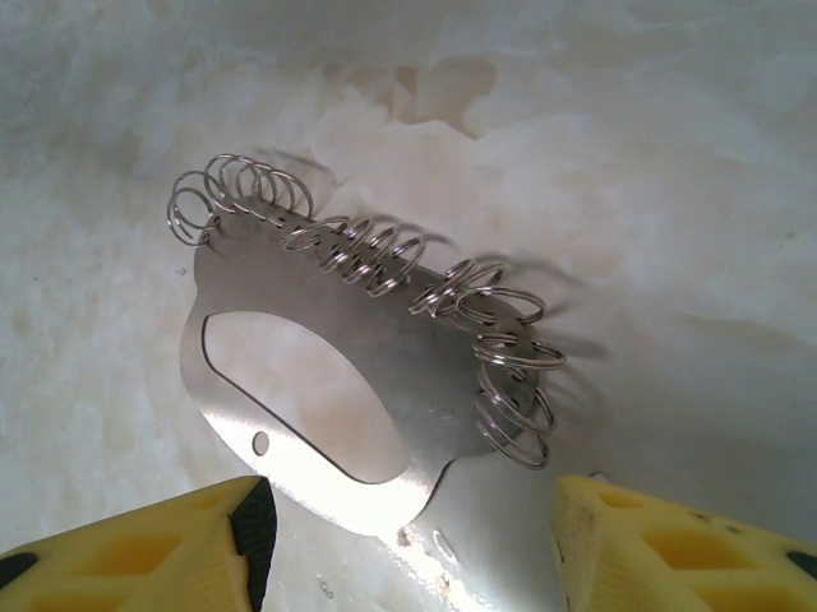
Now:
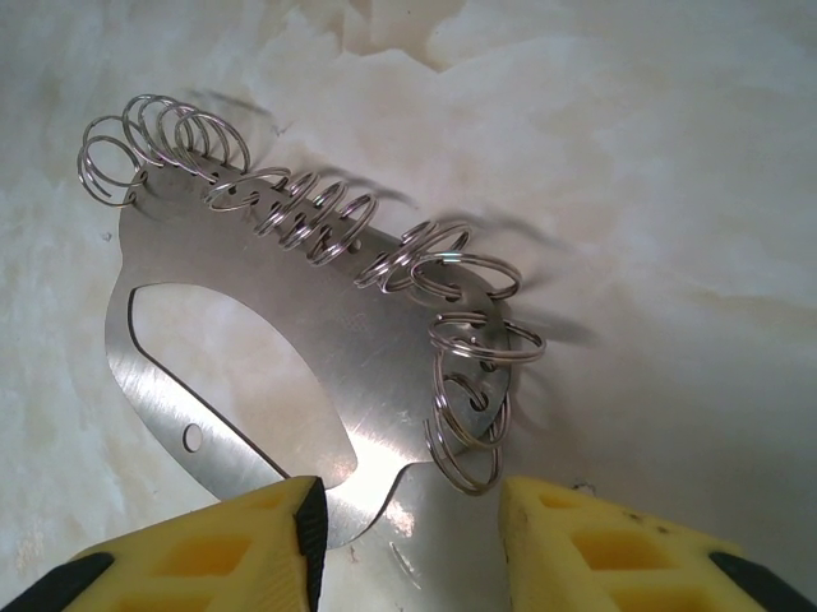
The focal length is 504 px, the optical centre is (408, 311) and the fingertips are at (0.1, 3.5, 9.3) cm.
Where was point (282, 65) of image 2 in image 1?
[340, 130]
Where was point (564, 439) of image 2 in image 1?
[582, 436]
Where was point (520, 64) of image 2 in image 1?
[541, 135]
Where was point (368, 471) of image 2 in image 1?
[418, 466]
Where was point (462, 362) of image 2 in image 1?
[498, 374]
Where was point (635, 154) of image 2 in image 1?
[634, 209]
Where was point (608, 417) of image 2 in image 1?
[616, 418]
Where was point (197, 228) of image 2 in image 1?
[264, 265]
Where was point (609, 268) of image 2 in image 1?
[616, 298]
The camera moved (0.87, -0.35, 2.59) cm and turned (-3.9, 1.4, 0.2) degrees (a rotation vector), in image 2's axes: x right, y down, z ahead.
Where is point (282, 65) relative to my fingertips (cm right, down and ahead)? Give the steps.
Match in image 1: (340, 130)
Lens distortion: small
Corrected for the turn = (340, 130) rotated by (3.9, -1.4, -0.2) degrees = (325, 90)
Disparity in x = 325 - 282 = 43 px
Pixels from centre = 325 - 408 = -83 px
Depth = (focal length * move right - pixels from centre * move ahead) / disparity = (504 * 0.87 - (-83) * 2.59) / 43 = (438.48 - (-214.97)) / 43 = 653.45 / 43 = 15.2 cm
Right of the camera = (x - centre x) * depth / focal length = (282 - 408) * 15.2 / 504 = -3.8 cm
Down from the camera = (y - centre y) * depth / focal length = (65 - 311) * 15.2 / 504 = -7.4 cm
From the fingertips = (right, down, depth) - fingertips = (-3.8, -7.4, 15.2) - (0.1, 3.5, 9.3) = (-3.9, -10.9, 5.9) cm
Between the fingers? no
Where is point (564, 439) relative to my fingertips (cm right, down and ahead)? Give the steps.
Match in image 1: (582, 436)
Lens distortion: small
Corrected for the turn = (582, 436) rotated by (3.9, -1.4, -0.2) degrees = (566, 399)
Disparity in y = 399 - 439 = -40 px
Pixels from centre = 399 - 311 = 88 px
Depth = (focal length * move down - pixels from centre * move ahead) / disparity = (504 * (-0.35) - 88 * 2.59) / (-40) = (-176.4 - 227.92) / (-40) = -404.32 / (-40) = 10.1 cm
Right of the camera = (x - centre x) * depth / focal length = (564 - 408) * 10.1 / 504 = 3.1 cm
Down from the camera = (y - centre y) * depth / focal length = (439 - 311) * 10.1 / 504 = 2.6 cm
From the fingertips = (right, down, depth) - fingertips = (3.1, 2.6, 10.1) - (0.1, 3.5, 9.3) = (3.0, -0.9, 0.8) cm
Between the fingers? maybe
